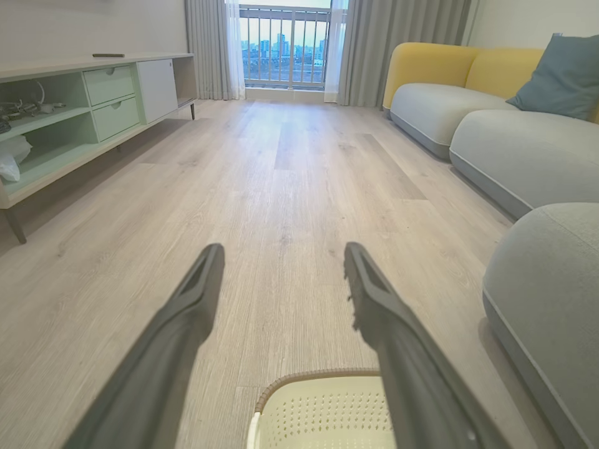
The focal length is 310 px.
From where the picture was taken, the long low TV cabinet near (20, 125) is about 872mm away.
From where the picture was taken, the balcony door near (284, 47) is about 3349mm away.
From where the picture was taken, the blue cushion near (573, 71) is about 1453mm away.
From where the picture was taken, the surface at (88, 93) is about 1122mm away.
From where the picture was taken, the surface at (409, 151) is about 2015mm away.
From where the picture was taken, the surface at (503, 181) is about 1275mm away.
